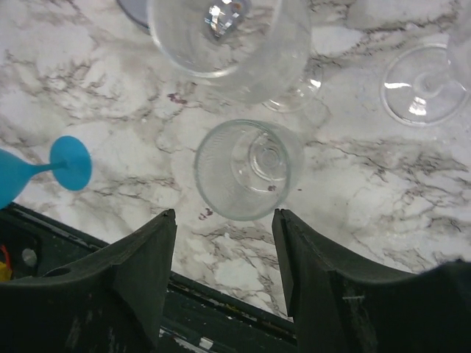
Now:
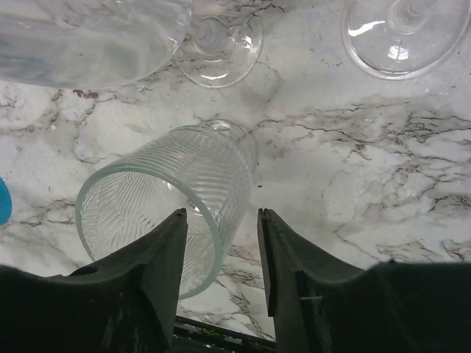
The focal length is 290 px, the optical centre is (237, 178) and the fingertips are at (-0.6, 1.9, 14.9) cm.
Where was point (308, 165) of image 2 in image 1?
[340, 179]
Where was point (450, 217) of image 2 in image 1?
[442, 234]
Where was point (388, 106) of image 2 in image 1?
[405, 145]
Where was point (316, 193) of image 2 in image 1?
[342, 201]
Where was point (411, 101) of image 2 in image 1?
[423, 144]
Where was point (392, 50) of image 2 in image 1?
[413, 106]
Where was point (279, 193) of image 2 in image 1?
[313, 197]
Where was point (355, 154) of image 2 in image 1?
[376, 176]
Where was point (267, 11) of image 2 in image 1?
[329, 65]
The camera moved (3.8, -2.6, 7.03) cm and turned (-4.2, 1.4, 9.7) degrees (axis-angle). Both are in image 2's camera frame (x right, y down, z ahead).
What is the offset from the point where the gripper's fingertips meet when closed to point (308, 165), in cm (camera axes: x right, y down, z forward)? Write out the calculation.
Same point in image 1: (340, 179)
Lens distortion: small
With the camera's turn undone = (340, 179) rotated by (4.2, -1.4, -9.7) degrees = (329, 141)
Parallax in y = 141 − 165 = -24 px
Pixels from centre = 141 − 178 = -37 px
Depth = (focal length × move down − pixels from centre × move ahead) / parallax = (290 × (-2.6) − (-37) × 7.03) / (-24) = (-754 − (-260.11)) / (-24) = -493.89 / (-24) = 20.6 cm
Right of the camera = (x − centre x) × depth / focal length = (308 − 237) × 20.6 / 290 = 5.0 cm
Down from the camera = (y − centre y) × depth / focal length = (165 − 178) × 20.6 / 290 = -0.9 cm
Offset = (right, down, depth) − fingertips = (5.0, -0.9, 20.6) − (-0.6, 1.9, 14.9) = (5.6, -2.8, 5.7) cm
Between the fingers? no
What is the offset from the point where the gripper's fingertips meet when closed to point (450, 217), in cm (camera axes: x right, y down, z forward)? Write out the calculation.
Same point in image 1: (442, 234)
Lens distortion: small
With the camera's turn undone = (442, 234) rotated by (4.2, -1.4, -9.7) degrees = (435, 178)
Parallax in y = 178 − 217 = -39 px
Pixels from centre = 178 − 178 = 0 px
Depth = (focal length × move down − pixels from centre × move ahead) / parallax = (290 × (-2.6) − 0 × 7.03) / (-39) = (-754 − 0) / (-39) = -754 / (-39) = 19.3 cm
Right of the camera ≈ 14.4 cm
Down from the camera ≈ 2.6 cm
Offset = (right, down, depth) − fingertips = (14.4, 2.6, 19.3) − (-0.6, 1.9, 14.9) = (15.0, 0.7, 4.4) cm
Between the fingers? no
